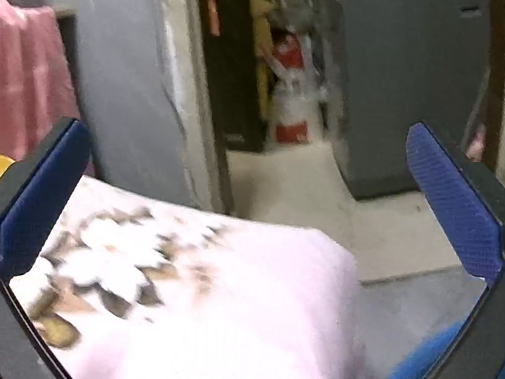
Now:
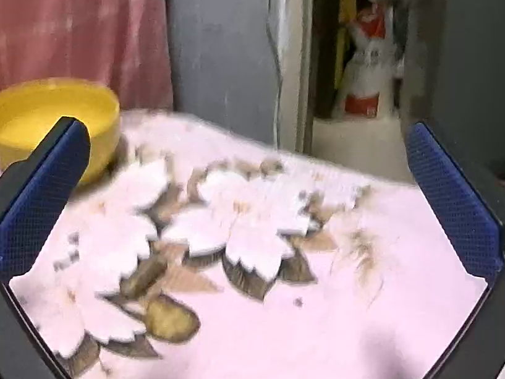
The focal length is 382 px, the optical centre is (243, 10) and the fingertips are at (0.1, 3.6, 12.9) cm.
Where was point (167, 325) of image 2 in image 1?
[58, 336]
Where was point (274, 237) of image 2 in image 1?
[134, 271]
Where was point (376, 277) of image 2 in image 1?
[209, 300]
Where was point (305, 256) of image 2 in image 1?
[155, 284]
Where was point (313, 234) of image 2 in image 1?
[164, 267]
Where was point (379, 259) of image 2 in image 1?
[212, 286]
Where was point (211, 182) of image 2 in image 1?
[91, 229]
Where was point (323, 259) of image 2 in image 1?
[171, 287]
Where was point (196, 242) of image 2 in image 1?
[79, 276]
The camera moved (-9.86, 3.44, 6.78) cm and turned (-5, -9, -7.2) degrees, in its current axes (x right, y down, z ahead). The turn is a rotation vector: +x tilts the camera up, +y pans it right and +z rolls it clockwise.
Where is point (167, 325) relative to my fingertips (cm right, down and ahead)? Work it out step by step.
Match in image 1: (58, 336)
Lens distortion: too large to triangulate
Depth ~ 16.4 cm
Right of the camera ~ -4.5 cm
Down from the camera ~ 18.6 cm
From the fingertips = (right, down, depth) - fingertips = (-4.5, 18.6, 16.4) - (0.1, 3.6, 12.9) = (-4.6, 15.0, 3.5) cm
Would the fingertips close on that exact spot? no
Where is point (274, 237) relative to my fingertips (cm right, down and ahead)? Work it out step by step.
Match in image 1: (134, 271)
Lens distortion: too large to triangulate
Depth ~ 23.0 cm
Right of the camera ~ 2.2 cm
Down from the camera ~ 15.8 cm
From the fingertips = (right, down, depth) - fingertips = (2.2, 15.8, 23.0) - (0.1, 3.6, 12.9) = (2.1, 12.2, 10.1) cm
Would the fingertips close on that exact spot? no
